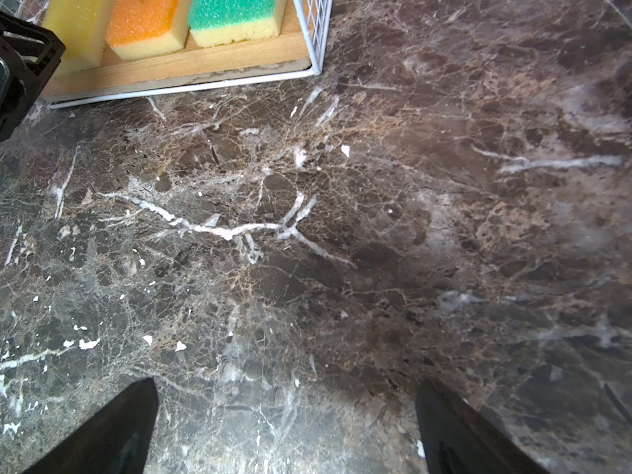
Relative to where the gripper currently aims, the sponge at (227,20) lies 3.7 cm to the left and 13.4 cm up.
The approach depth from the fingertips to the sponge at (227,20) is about 17.4 cm.
